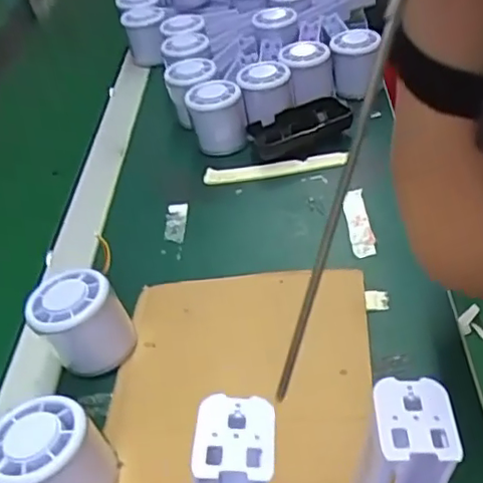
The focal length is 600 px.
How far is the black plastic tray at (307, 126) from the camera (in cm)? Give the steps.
Opposite edges: (253, 150), (352, 111)
Physical size: about 11.0 cm
Size in the image = sqrt((352 - 253)^2 + (150 - 111)^2) = 106 px
Distance = focal length * physical size / size in the image = 600 * 11.0 / 106 = 62.3 cm
